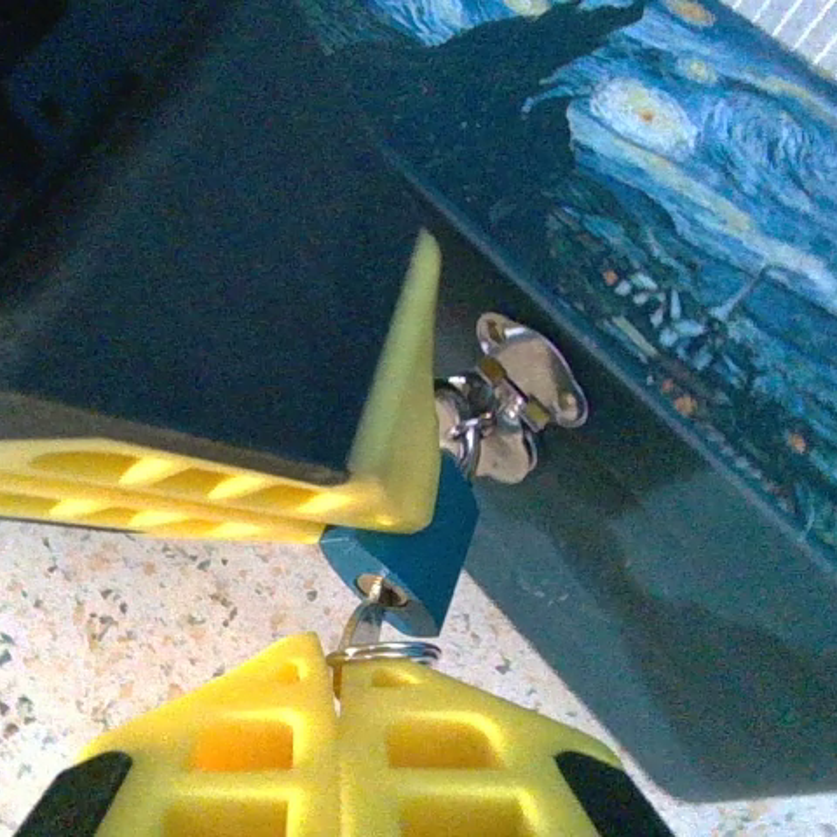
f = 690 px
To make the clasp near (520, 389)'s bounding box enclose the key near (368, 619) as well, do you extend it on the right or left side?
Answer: Left.
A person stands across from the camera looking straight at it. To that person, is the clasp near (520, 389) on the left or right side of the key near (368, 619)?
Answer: Left.
